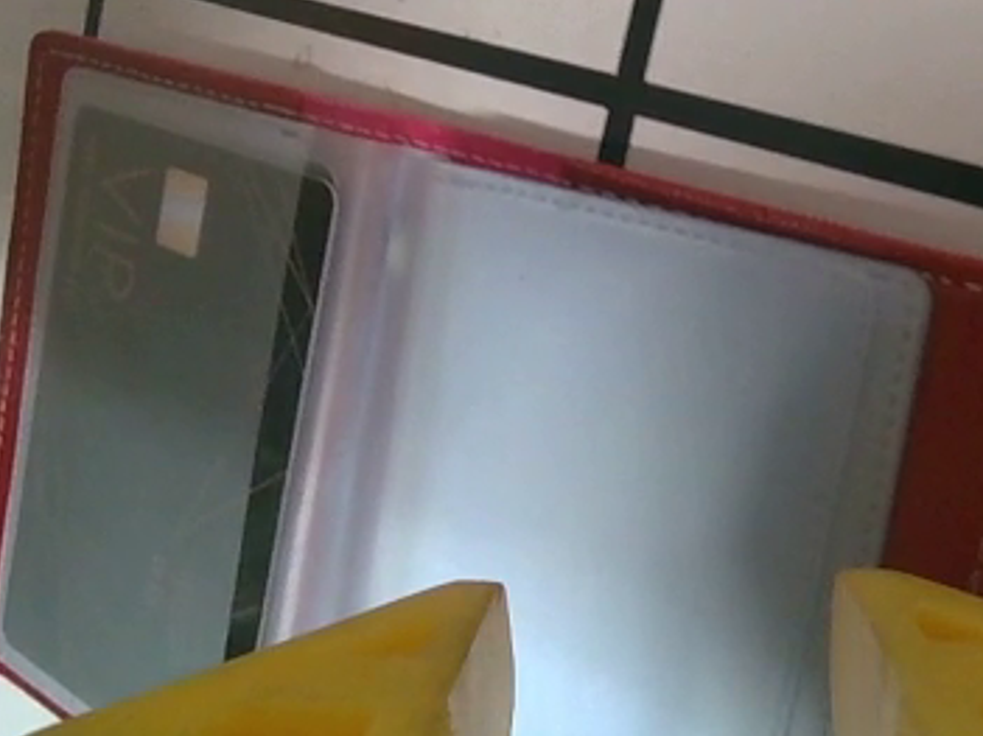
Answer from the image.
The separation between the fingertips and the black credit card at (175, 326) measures 4 in.
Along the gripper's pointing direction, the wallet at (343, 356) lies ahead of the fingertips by 2 in.
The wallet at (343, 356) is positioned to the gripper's left.
